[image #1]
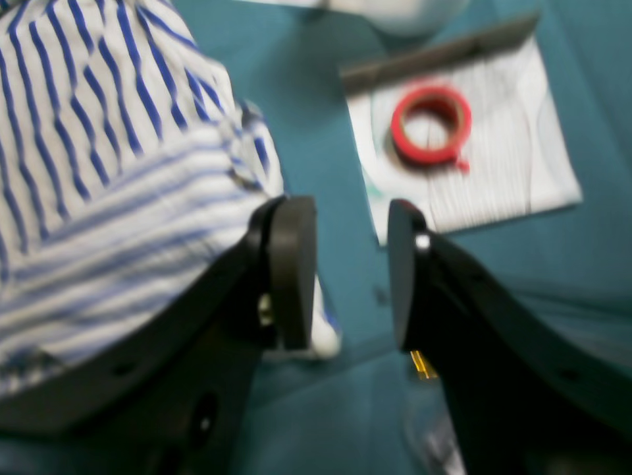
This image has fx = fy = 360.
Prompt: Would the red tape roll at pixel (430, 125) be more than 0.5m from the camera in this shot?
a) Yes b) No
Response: b

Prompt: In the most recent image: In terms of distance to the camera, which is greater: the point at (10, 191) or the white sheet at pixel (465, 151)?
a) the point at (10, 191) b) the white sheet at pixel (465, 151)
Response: a

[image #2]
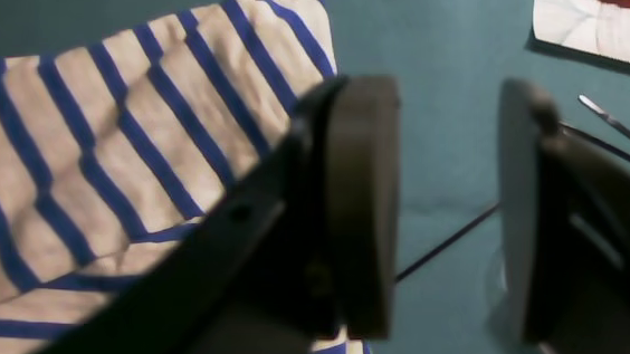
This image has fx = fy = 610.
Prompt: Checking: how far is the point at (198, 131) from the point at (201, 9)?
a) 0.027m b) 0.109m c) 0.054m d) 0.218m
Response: c

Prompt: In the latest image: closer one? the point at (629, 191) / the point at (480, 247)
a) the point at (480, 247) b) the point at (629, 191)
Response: b

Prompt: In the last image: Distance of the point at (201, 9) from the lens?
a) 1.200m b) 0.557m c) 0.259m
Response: c

